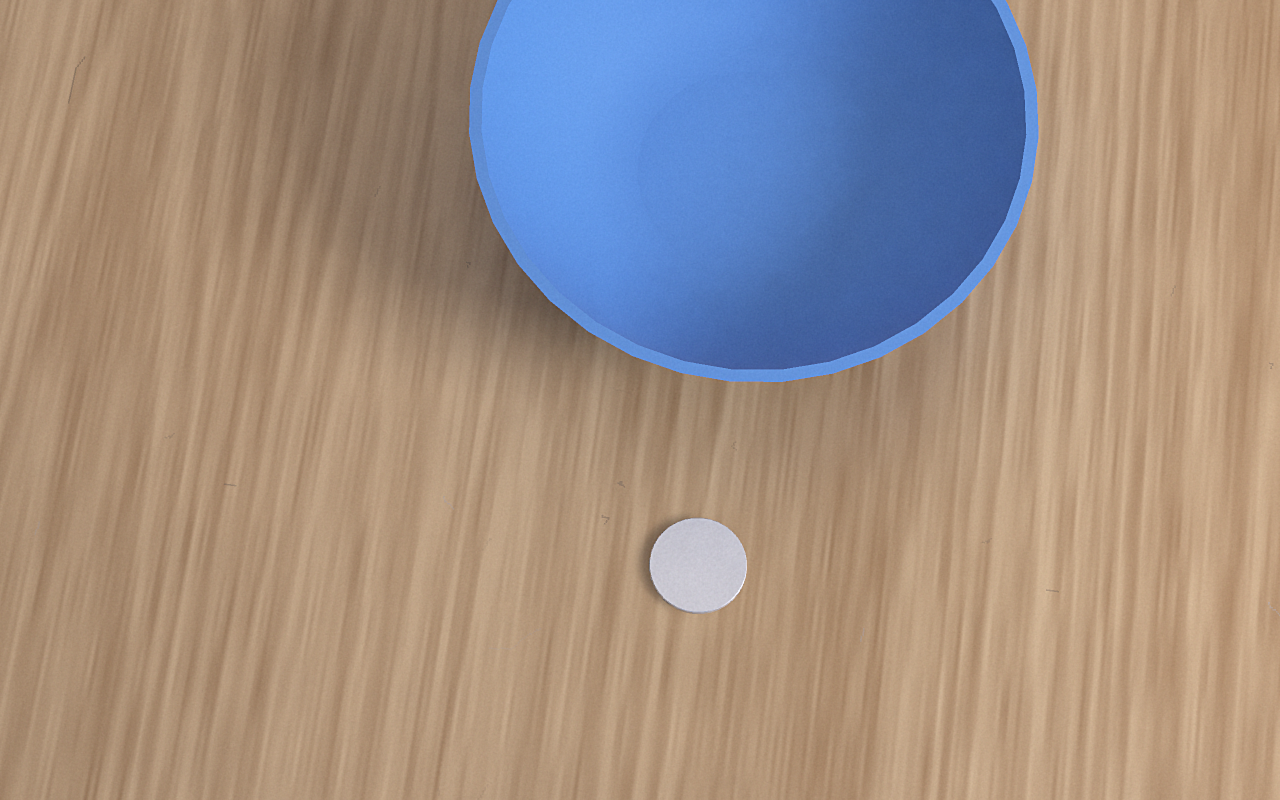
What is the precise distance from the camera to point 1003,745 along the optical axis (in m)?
0.662

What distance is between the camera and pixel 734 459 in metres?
0.683

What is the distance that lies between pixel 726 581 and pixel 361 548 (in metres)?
0.090

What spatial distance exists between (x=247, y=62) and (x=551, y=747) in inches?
7.71

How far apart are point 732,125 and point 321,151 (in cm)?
10.5

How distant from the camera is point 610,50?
0.704 meters

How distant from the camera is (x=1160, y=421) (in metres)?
0.687

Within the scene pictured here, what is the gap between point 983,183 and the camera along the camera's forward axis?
0.678 metres

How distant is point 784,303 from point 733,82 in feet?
0.202

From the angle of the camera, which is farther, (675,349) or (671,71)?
(671,71)

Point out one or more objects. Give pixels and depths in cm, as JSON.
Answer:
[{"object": "bowl", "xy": [754, 170], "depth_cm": 70.2}]

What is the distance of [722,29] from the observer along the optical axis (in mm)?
712

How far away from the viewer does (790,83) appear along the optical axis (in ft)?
2.328

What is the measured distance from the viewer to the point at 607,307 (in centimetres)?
67.1

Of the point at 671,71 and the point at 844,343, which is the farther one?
the point at 671,71

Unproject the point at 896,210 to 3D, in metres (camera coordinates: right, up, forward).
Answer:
(0.065, 0.048, 0.697)

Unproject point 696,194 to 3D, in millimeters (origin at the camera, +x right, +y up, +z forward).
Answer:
(14, 52, 700)
